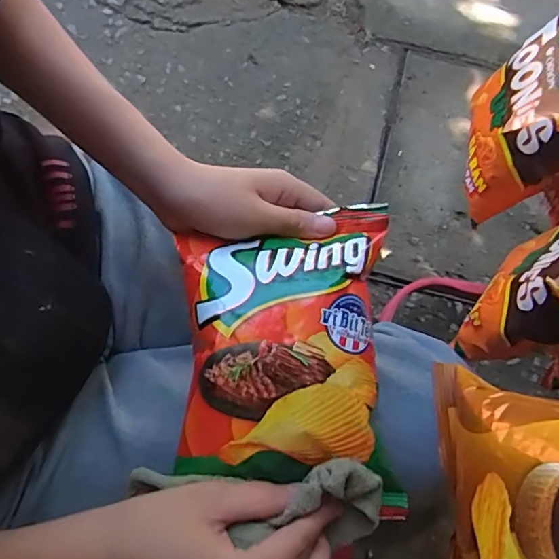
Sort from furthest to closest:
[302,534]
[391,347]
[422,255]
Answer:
1. [422,255]
2. [391,347]
3. [302,534]

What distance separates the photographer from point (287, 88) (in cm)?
105.8

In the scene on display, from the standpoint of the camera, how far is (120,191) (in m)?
0.418

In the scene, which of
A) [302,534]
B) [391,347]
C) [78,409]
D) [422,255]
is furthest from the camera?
[422,255]

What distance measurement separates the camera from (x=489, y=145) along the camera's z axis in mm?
390

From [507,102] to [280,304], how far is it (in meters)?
0.237

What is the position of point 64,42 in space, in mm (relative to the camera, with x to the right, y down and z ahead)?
(-134, -148, 316)

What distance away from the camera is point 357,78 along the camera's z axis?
3.522 ft

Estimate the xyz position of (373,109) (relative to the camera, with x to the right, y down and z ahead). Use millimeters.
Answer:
(194, -352, 1058)

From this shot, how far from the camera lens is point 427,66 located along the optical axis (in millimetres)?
1093

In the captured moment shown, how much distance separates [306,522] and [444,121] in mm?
969

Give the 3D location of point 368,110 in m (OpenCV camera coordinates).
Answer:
(0.184, -0.351, 1.058)

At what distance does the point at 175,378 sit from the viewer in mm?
349

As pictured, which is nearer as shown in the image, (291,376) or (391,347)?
(291,376)

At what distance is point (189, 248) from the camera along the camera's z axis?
0.332 metres

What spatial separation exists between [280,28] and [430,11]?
1.120ft

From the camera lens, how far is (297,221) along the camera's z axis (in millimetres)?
331

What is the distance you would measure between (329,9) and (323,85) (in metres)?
0.194

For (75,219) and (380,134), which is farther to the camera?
(380,134)

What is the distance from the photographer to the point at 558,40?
34.6 cm

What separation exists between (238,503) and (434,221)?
851 millimetres

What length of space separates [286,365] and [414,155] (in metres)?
0.864

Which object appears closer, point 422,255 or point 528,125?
point 528,125
